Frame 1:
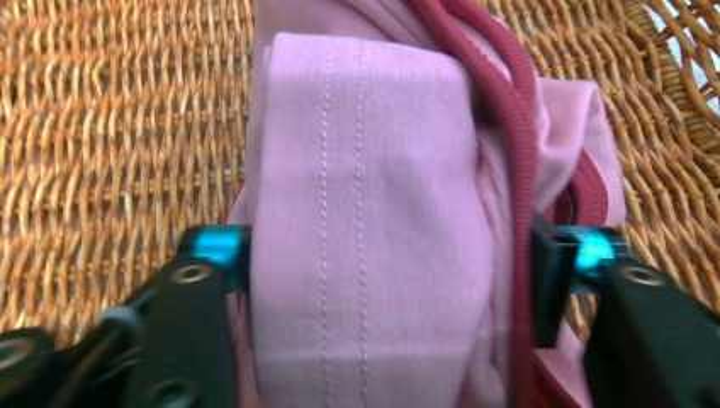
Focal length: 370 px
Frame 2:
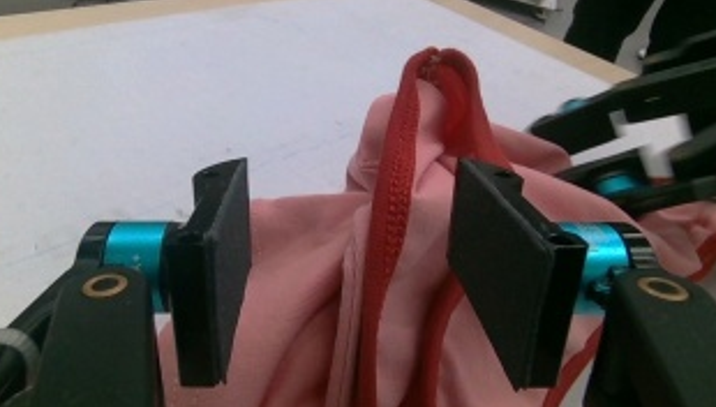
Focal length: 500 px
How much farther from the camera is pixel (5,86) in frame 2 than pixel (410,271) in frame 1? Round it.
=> 0.19 metres.
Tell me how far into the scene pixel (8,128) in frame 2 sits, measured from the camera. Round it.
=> 0.24 metres.
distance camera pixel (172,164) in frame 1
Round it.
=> 0.19 metres.
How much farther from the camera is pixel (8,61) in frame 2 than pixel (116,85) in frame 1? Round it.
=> 0.09 metres.
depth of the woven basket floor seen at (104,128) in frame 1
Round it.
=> 0.19 metres.
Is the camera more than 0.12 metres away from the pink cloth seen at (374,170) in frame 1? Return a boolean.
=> False
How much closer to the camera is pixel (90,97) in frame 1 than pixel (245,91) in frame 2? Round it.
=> 0.12 metres.
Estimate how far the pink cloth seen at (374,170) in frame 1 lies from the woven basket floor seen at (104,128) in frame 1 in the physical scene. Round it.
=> 0.18 metres.
